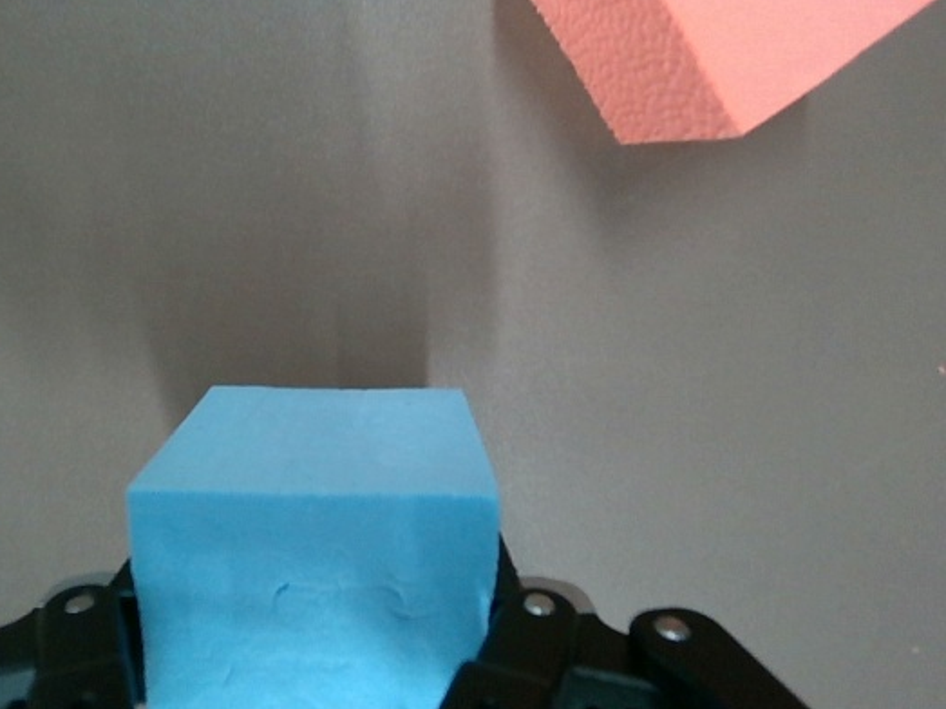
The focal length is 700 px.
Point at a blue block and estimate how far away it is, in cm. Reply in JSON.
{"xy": [317, 525], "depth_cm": 10.9}
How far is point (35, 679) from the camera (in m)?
0.088
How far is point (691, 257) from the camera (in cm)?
19.3
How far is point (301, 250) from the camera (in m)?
0.188
